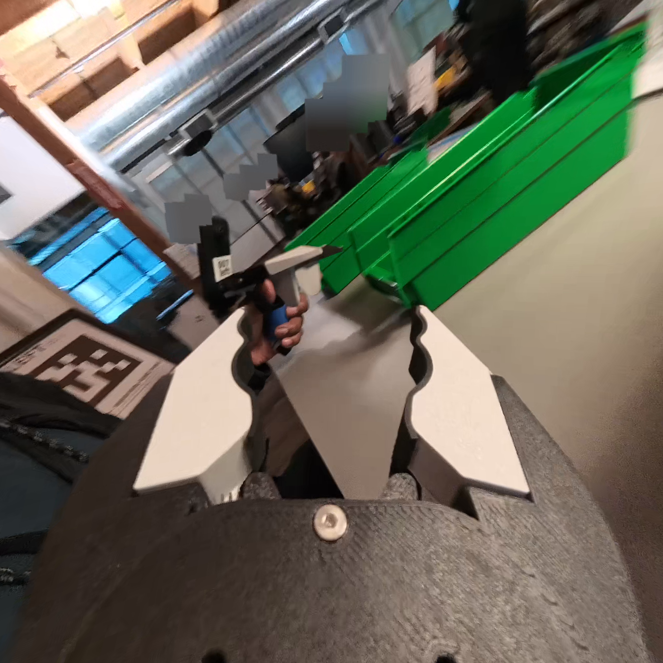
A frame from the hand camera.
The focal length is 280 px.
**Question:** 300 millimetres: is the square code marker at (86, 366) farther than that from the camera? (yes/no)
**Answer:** Yes.

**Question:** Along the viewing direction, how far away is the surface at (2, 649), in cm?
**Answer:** Around 13.3 centimetres.

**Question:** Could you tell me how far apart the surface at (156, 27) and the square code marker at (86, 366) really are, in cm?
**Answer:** Around 534.7 centimetres.

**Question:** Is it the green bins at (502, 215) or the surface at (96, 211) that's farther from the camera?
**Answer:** The surface at (96, 211).

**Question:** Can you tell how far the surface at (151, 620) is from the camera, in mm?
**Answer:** Around 40 millimetres.

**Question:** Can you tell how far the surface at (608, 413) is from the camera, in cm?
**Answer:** Around 15.0 centimetres.

